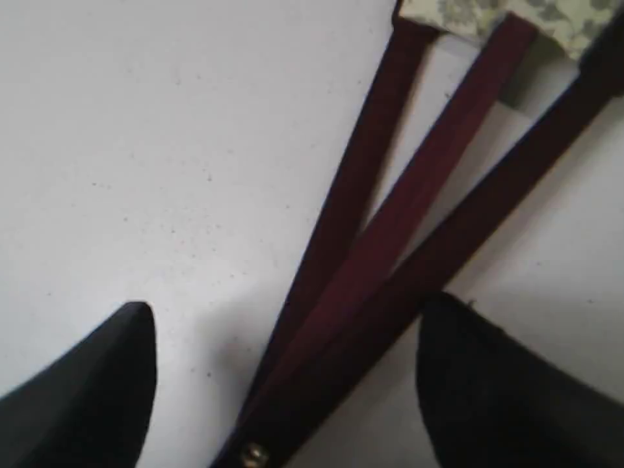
Find the depth of the surface at (608, 244). I need it in cm. Number only. 14.4
Give me the range from the camera to the surface at (413, 127). I need it in cm. Number only. 14.9
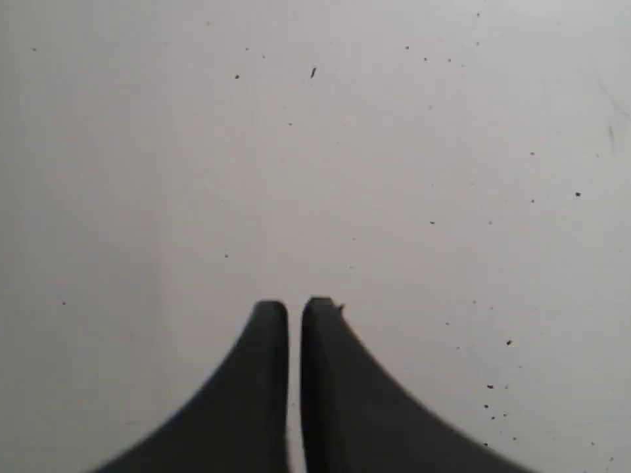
Find the depth of the surface at (358, 37). I need it in cm. Number only. 22.0
Give me the range from the camera to the surface at (528, 395). I need it in cm. Number only. 24.3
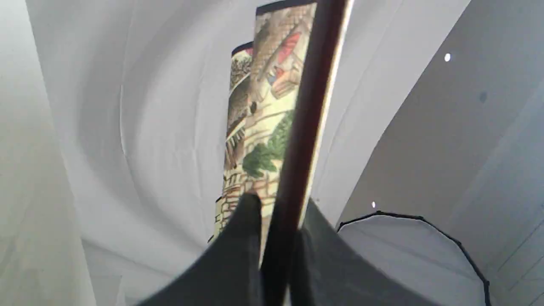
Find the depth of the surface at (386, 160). I need it in cm. Number only. 319.1
Give me the range from the camera to the surface at (112, 217). I need it in cm. Number only. 158.3
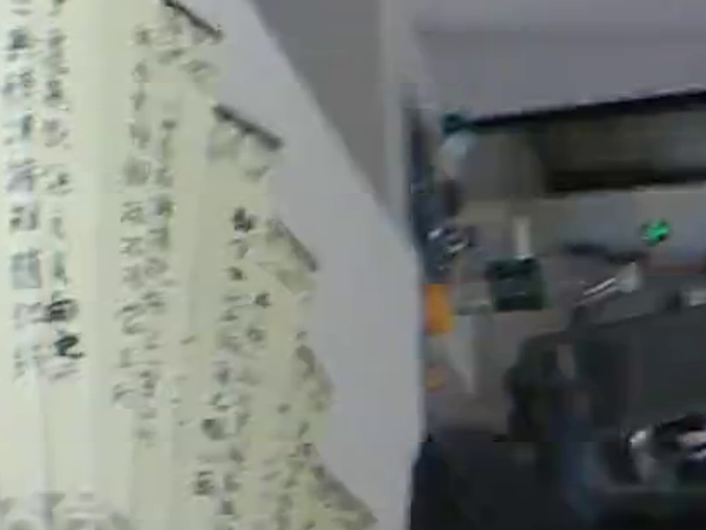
Find the depth of the surface at (78, 145). I need it in cm. Number only. 37.9
Give me the range from the camera to the surface at (133, 344). I need it in cm. Number only. 41.0
